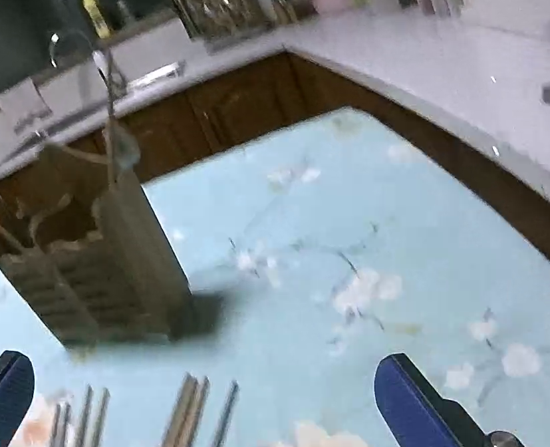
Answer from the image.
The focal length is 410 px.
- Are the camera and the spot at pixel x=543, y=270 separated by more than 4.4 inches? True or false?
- true
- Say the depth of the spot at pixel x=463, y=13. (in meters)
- approximately 0.735 meters
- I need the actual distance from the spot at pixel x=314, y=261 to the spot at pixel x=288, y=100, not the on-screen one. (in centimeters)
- approximately 105.9 centimeters
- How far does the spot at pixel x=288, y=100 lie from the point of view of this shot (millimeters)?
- approximately 1330 millimeters
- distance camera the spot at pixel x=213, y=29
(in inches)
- approximately 59.3 inches
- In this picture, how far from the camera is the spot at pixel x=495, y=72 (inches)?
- approximately 18.6 inches
